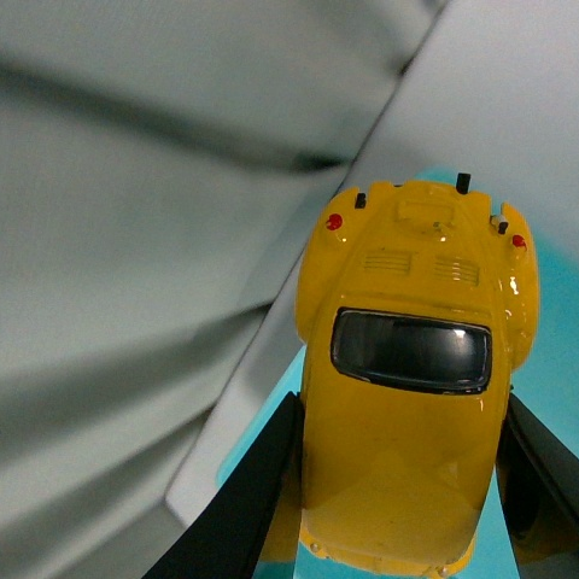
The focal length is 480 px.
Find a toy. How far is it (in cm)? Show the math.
Location: (416, 302)
Edges: (303, 375), (510, 375)
Size in pixels = 510 - 303 = 207 px
Real size ≈ 3.6 cm
Distance from the camera = focal length · real size / size in pixels = 480 · 3.6 / 207 = 8.3 cm
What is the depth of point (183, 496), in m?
0.445
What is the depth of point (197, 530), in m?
0.064
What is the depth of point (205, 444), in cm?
42.1
